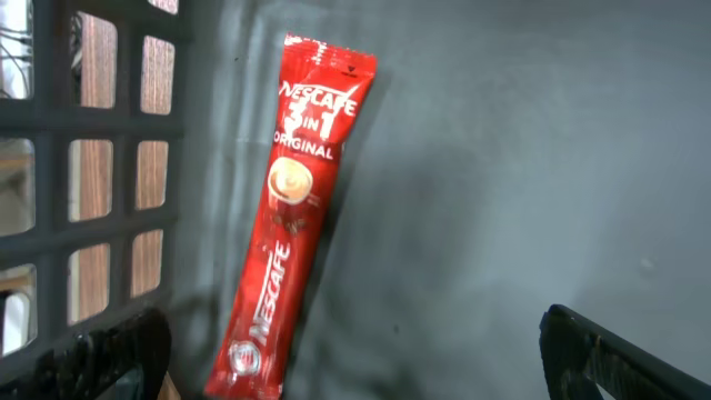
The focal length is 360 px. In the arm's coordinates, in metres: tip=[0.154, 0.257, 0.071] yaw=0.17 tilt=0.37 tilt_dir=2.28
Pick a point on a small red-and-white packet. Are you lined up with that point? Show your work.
Small red-and-white packet: pixel (327, 76)
Where the gripper would land: (382, 261)
Offset right in the image ≈ -0.021 m
Offset up in the image ≈ 0.075 m
Image right, in the arm's axes = (cos(yaw), sin(yaw)) = (cos(0.17), sin(0.17)) = (0.986, 0.169)
Image up, in the arm's axes = (-sin(yaw), cos(yaw)) = (-0.169, 0.986)
Move = offset right * image right + offset up * image up = -0.021 * (0.986, 0.169) + 0.075 * (-0.169, 0.986) = (-0.033, 0.070) m
Target = tip + move = (0.154, 0.257) + (-0.033, 0.070) = (0.121, 0.327) m
Distance to move = sqrt((-0.033)^2 + 0.070^2) = 0.077 m
Lined up (within 0.02 m)? 0.077 >= 0.02, so no
